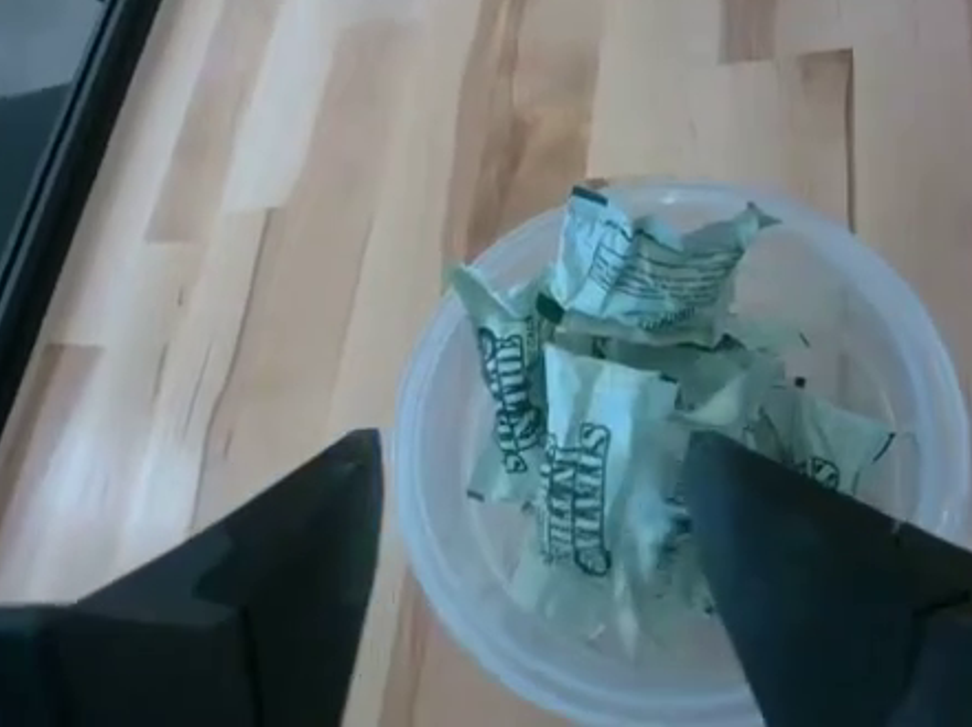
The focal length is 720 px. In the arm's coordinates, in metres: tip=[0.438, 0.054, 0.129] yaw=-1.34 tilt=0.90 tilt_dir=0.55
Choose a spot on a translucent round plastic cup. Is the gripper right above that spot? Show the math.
Translucent round plastic cup: at (821, 285)
Spot straight below the gripper: (589, 512)
Offset right in the image ~ 0.049 m
Offset up in the image ~ 0.038 m
Image right, in the arm's axes = (cos(yaw), sin(yaw)) = (cos(-1.34), sin(-1.34)) = (0.229, -0.973)
Image up, in the arm's axes = (-sin(yaw), cos(yaw)) = (0.973, 0.229)
Move = offset right * image right + offset up * image up = 0.049 * (0.229, -0.973) + 0.038 * (0.973, 0.229) = (0.048, -0.039) m
Goal = tip + move = (0.438, 0.054) + (0.048, -0.039) = (0.486, 0.015) m
Length of the move = sqrt(0.048**2 + (-0.039)**2) = 0.062 m
Lined up (within 0.02 m)? 0.062 >= 0.02, so no
